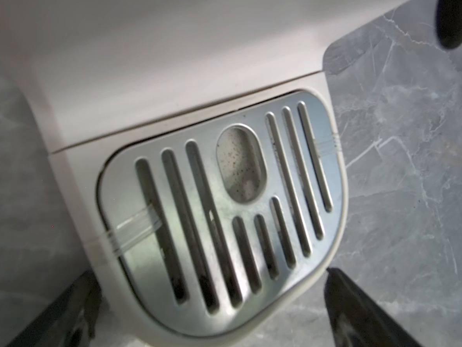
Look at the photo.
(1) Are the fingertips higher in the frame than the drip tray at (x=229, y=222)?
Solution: no
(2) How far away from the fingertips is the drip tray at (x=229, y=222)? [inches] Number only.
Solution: 0.9
